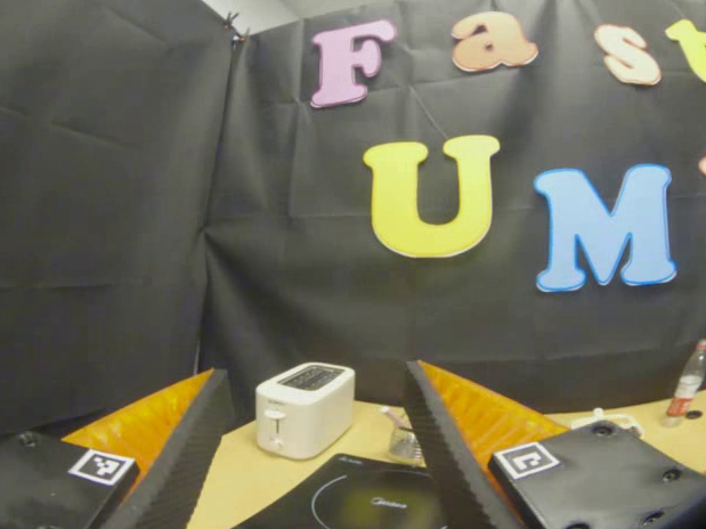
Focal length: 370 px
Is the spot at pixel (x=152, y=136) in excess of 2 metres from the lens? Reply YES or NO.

NO

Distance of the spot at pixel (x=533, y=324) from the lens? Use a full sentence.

The distance between the camera and the spot at pixel (x=533, y=324) comes out to 0.780 metres.

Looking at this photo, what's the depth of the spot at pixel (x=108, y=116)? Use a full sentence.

The distance between the lens and the spot at pixel (x=108, y=116) is 0.695 metres.

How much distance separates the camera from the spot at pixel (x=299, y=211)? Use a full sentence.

The spot at pixel (x=299, y=211) appears at a camera distance of 1.007 metres.

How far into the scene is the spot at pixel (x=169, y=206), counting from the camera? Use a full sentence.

The spot at pixel (x=169, y=206) sits 0.917 metres from the camera.

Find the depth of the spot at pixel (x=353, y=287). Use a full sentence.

The range from the camera to the spot at pixel (x=353, y=287) is 0.950 metres.

